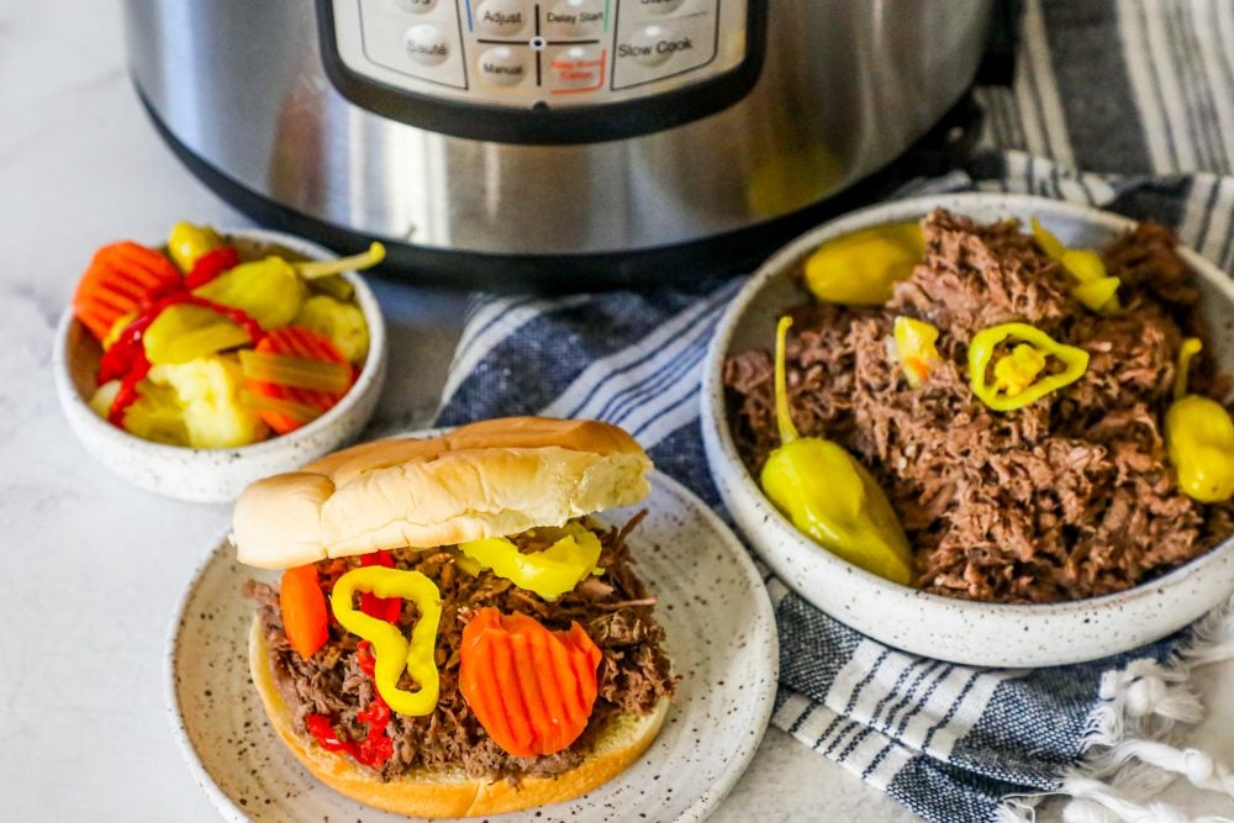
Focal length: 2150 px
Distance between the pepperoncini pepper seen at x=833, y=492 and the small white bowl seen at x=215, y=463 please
Best guess: 18.0 centimeters.
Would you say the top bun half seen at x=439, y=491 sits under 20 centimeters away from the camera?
no
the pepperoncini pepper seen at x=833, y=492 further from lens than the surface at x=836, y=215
no
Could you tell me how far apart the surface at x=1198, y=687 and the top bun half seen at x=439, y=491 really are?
Approximately 22.4 centimeters.
